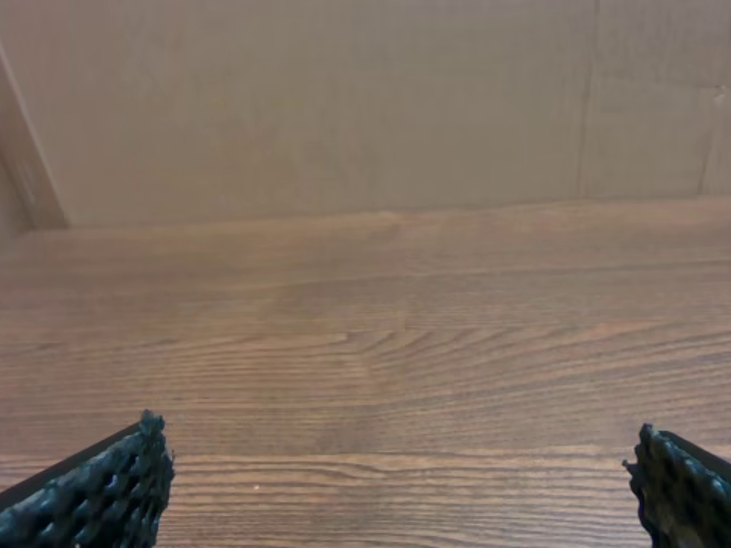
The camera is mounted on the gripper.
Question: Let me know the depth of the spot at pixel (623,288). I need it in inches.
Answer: It's 16.3 in away.

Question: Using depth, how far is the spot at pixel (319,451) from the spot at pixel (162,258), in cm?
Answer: Around 35.7 cm.

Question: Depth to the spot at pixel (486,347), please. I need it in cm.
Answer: I'd say 37.0 cm.

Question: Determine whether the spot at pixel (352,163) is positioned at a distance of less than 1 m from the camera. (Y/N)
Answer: Y.

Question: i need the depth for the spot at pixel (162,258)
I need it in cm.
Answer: Roughly 57.6 cm from the viewpoint.

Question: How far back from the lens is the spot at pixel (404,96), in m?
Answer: It's about 0.556 m away.

